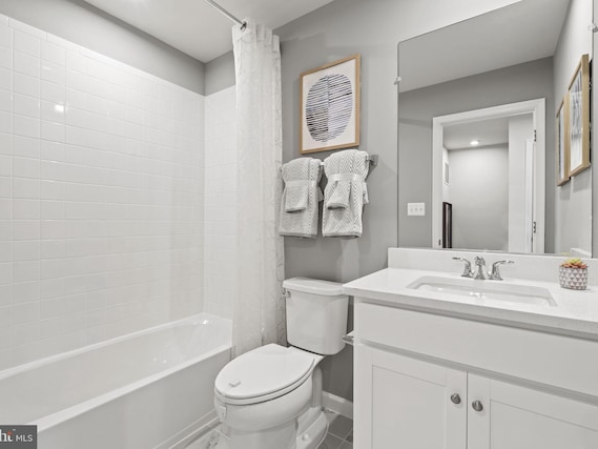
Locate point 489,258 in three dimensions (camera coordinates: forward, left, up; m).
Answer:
(1.42, -0.88, -0.16)

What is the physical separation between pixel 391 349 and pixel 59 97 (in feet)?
7.09

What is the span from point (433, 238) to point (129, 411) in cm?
167

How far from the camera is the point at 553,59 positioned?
129 cm

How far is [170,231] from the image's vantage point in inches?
92.5

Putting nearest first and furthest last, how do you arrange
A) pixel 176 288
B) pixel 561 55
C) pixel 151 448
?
pixel 561 55
pixel 151 448
pixel 176 288

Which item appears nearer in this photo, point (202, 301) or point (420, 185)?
point (420, 185)

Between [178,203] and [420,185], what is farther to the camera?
[178,203]

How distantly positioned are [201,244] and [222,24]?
1632mm

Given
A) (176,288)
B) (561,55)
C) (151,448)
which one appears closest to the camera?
(561,55)

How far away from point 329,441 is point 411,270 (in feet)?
3.33

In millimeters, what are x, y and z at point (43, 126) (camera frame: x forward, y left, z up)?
(1696, 1398, 535)

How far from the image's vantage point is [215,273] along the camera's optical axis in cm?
253

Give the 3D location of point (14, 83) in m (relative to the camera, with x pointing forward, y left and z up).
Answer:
(1.59, 1.46, 0.72)

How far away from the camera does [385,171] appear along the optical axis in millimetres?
1715

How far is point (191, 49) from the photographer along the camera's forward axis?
2417 millimetres

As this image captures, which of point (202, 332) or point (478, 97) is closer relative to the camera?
point (478, 97)

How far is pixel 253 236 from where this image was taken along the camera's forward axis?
1887mm

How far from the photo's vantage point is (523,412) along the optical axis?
0.88 metres

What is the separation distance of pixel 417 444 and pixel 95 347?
1.85 metres

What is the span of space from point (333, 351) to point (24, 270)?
1699 millimetres

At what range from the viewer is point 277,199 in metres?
2.00

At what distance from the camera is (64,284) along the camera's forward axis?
179 centimetres
